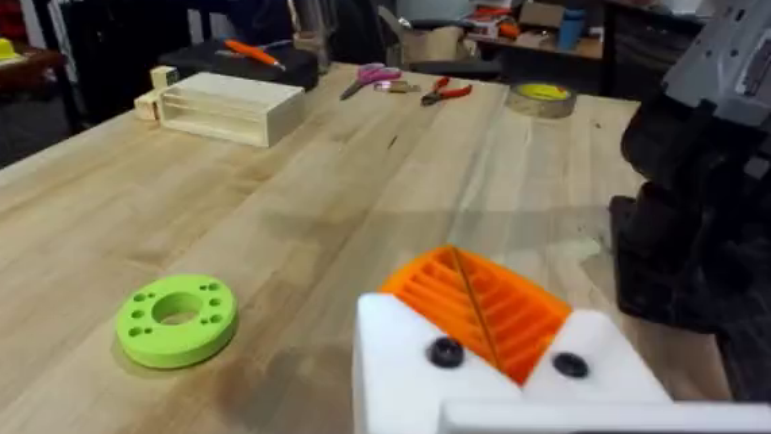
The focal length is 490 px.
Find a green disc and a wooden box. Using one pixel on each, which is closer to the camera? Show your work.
Green disc: pixel (178, 319), depth: about 39.1 cm
Wooden box: pixel (224, 106), depth: about 68.4 cm
Compare the depths: 39.1 < 68.4
Answer: green disc
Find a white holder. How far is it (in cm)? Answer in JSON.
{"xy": [407, 384], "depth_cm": 10.4}
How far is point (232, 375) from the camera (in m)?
0.350
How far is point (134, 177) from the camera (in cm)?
59.6
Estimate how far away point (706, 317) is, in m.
0.396
